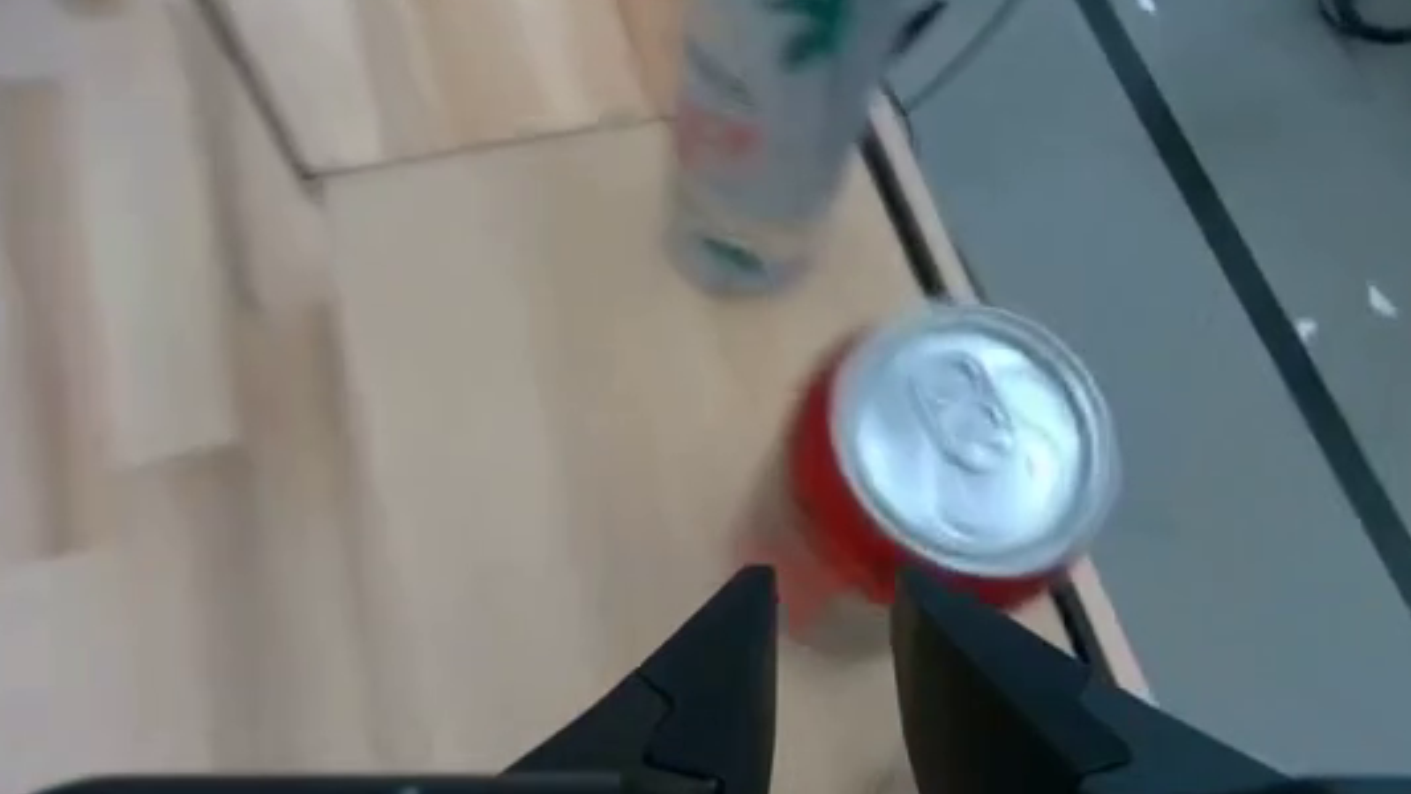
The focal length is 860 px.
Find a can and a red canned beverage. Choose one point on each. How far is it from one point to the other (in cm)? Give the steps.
Can: at (795, 30), depth ≈ 19.5 cm
Red canned beverage: at (954, 461), depth ≈ 16.0 cm
Gap across the image ≈ 10.2 cm
Depth gap = 19.5 - 16.0 = 3.5 cm
Total distance = √(gap across the image² + depth gap²) = √(10.2² + 3.5²) = 10.8 cm
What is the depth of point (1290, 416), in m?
1.412
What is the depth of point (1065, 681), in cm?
7.3
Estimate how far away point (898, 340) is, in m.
0.170
